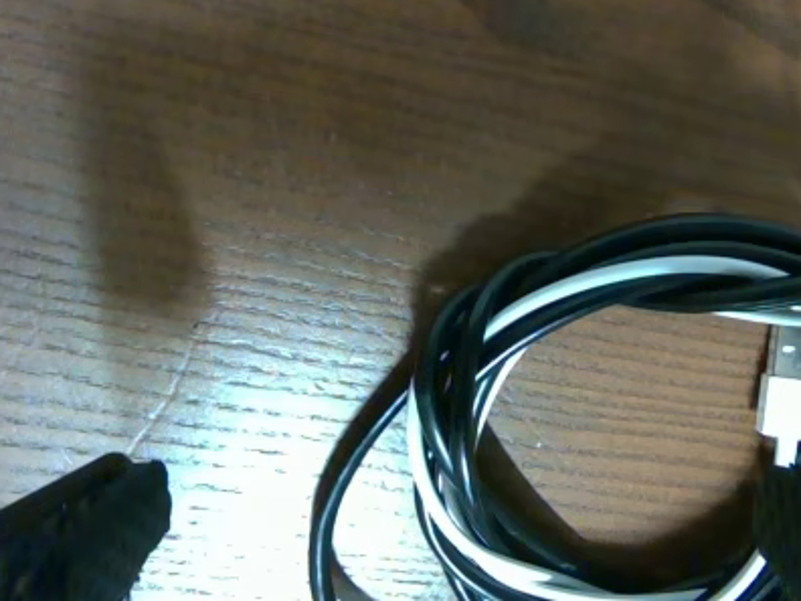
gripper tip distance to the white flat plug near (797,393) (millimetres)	91
